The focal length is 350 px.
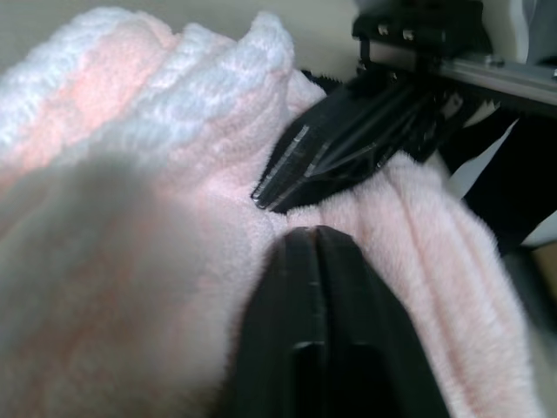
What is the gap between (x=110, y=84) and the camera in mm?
85

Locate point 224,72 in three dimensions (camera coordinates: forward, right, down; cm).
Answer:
(8.6, -1.3, -3.5)

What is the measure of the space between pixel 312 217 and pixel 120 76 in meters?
0.064

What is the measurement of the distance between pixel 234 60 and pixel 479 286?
0.088 m

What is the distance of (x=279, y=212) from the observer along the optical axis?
3.99 inches

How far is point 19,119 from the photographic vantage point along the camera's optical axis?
0.233ft

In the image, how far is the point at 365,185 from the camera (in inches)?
4.43

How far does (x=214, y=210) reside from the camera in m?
0.088

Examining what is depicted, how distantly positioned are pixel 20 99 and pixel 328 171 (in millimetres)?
77

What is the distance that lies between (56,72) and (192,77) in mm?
31

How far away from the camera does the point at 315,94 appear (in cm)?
12.9

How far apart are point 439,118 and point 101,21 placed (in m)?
0.117

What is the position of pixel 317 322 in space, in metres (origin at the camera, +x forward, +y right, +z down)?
(0.062, 0.007, 0.020)

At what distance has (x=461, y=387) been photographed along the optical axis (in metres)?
0.078

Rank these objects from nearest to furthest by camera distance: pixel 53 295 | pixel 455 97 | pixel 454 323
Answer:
1. pixel 53 295
2. pixel 454 323
3. pixel 455 97

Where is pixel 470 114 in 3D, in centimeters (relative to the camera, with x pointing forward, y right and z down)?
(13.6, 7.6, -3.8)

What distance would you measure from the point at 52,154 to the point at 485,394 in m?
0.111

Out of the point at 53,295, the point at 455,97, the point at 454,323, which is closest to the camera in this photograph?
the point at 53,295

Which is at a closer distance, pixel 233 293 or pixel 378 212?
pixel 233 293

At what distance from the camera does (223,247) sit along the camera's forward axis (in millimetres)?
82

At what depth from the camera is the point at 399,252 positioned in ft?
0.318

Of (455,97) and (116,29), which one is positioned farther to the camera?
(455,97)
